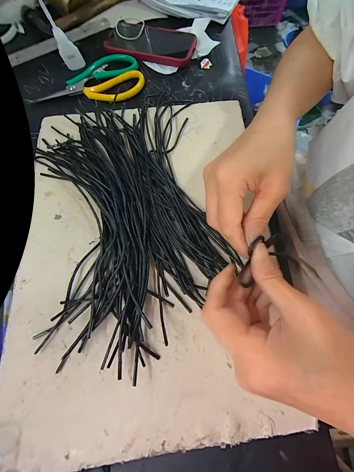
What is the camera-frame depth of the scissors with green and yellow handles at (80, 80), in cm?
34.0
